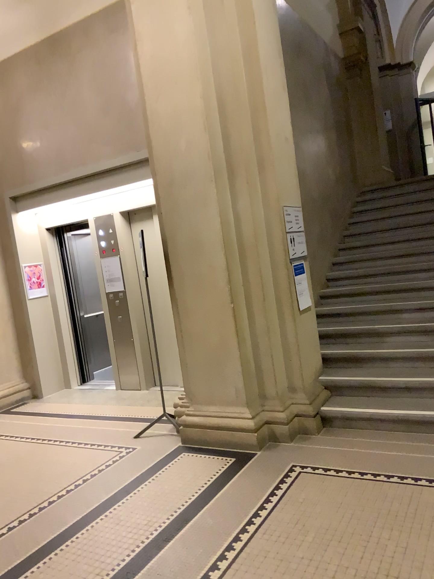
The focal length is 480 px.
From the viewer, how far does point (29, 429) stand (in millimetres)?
4859

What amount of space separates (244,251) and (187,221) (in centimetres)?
50

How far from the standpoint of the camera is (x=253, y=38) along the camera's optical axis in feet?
12.3

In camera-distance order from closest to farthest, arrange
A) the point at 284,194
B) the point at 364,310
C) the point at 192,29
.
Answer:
the point at 192,29, the point at 284,194, the point at 364,310

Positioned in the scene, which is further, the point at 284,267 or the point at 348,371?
the point at 348,371

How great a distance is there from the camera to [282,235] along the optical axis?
3.85 meters

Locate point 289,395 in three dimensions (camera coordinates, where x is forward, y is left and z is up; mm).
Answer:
(3904, -596, -914)

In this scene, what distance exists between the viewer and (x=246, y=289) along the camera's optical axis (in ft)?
12.5

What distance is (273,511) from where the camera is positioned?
274cm

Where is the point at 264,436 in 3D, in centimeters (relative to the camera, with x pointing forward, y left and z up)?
(368, -37, -117)

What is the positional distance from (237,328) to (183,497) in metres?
1.31

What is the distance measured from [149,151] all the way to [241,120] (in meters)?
0.79

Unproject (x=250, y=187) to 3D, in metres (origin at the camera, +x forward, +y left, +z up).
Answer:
(3.80, -0.28, 0.75)

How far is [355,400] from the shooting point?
3977 millimetres

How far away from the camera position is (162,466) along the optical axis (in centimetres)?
357

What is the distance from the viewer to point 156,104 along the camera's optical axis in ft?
12.6

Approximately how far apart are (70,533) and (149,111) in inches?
121

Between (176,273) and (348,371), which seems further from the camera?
(348,371)

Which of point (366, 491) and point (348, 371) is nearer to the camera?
point (366, 491)

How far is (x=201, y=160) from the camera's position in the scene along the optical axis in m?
3.69

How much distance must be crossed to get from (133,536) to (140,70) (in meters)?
3.33

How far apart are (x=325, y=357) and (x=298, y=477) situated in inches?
67.0

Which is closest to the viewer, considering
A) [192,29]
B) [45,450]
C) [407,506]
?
[407,506]
